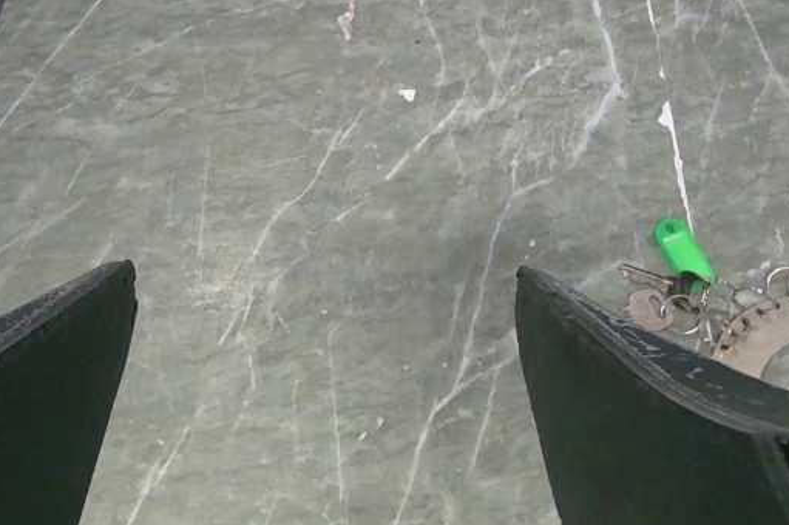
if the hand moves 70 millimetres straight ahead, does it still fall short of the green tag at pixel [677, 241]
Yep.
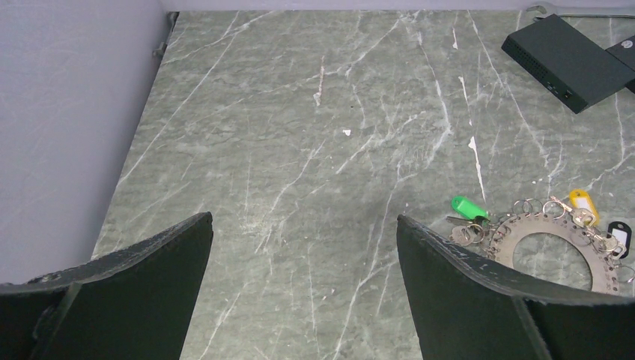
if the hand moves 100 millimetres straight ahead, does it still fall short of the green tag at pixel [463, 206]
Yep.
